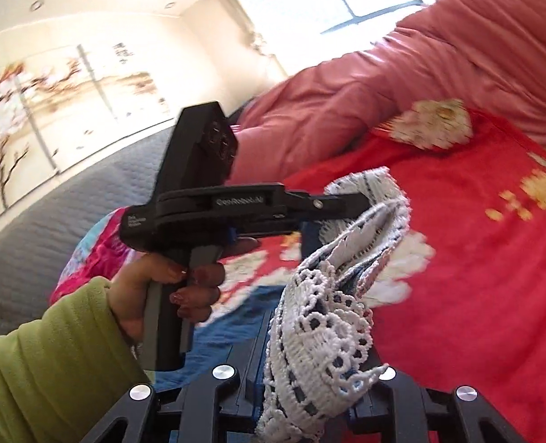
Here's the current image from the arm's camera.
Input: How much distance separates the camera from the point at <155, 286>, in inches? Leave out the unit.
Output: 7.6
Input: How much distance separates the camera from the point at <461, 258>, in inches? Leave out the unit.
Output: 8.3
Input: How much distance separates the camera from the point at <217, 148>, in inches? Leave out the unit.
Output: 8.5
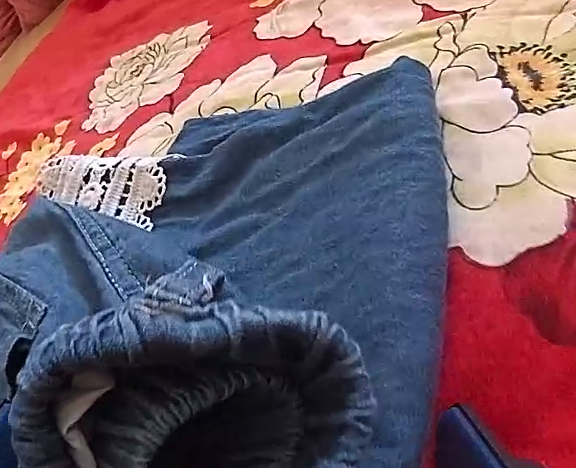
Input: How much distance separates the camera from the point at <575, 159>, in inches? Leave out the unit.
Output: 5.2
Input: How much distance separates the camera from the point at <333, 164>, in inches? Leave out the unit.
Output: 6.0
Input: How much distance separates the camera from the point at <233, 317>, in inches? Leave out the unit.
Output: 3.3
